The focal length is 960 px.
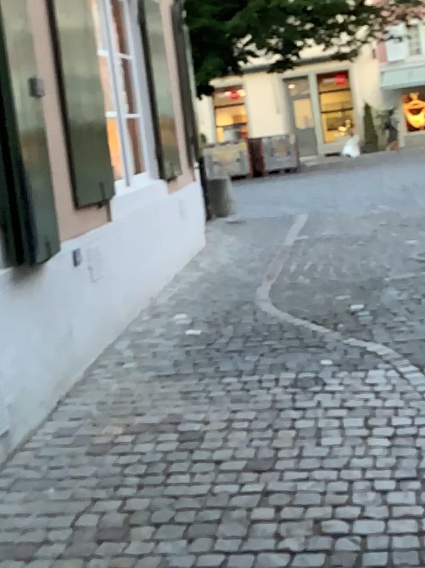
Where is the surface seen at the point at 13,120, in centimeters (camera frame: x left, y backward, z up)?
(89, -432, 73)

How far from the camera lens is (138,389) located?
190 inches

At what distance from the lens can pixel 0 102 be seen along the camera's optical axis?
13.8 ft

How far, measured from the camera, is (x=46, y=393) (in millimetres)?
4673

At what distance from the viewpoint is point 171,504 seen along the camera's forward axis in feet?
11.2

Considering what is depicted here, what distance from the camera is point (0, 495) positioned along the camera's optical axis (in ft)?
12.1

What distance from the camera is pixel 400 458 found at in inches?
141

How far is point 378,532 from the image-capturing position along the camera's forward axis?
305 centimetres

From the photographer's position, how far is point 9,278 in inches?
170

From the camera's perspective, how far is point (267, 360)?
5.05 meters
